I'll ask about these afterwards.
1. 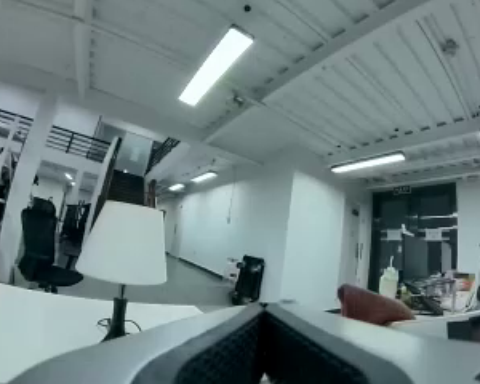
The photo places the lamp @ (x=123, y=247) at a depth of 0.49 m.
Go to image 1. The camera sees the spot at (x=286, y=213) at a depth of 3.66 m.
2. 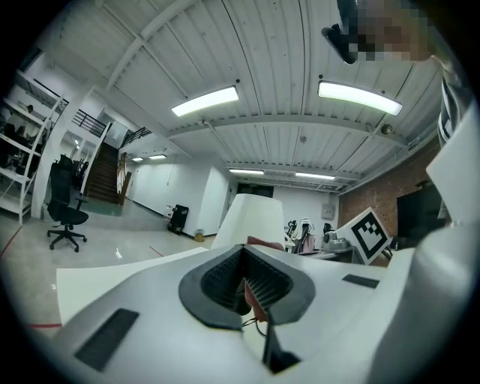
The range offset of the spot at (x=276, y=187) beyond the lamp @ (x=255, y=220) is 4.57 m.
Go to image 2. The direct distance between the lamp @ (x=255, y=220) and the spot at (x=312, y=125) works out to 2.16 m.
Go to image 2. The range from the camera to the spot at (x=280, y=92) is 1.36 m.
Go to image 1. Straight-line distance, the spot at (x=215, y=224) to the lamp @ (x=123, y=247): 4.98 m.
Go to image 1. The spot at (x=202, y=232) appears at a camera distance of 5.83 m.
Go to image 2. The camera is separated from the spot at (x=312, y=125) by 1.60 m.
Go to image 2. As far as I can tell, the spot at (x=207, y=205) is 3.50 m from the camera.
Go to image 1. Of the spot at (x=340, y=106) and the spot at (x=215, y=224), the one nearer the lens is the spot at (x=340, y=106).
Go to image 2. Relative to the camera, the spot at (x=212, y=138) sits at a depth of 2.86 m.
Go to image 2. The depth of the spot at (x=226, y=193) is 4.57 m.
